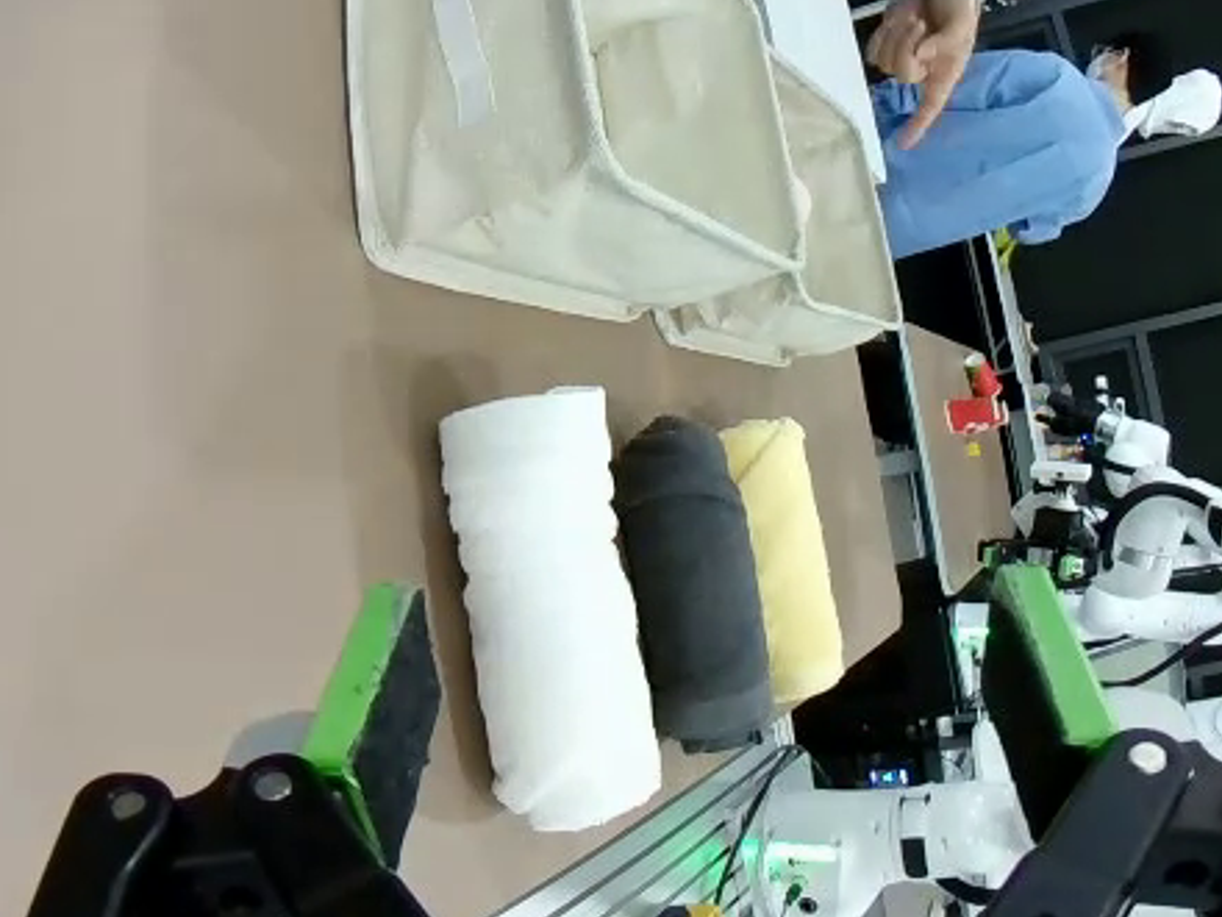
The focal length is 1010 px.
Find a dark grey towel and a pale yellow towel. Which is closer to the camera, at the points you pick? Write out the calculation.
Dark grey towel: at (698, 579), depth ≈ 59.0 cm
Pale yellow towel: at (787, 557), depth ≈ 72.4 cm
Compare the depths: 59.0 < 72.4
Closer: dark grey towel
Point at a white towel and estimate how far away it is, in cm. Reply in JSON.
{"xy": [548, 598], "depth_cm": 44.4}
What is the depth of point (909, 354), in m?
2.173
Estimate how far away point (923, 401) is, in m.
2.228
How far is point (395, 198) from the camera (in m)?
0.466
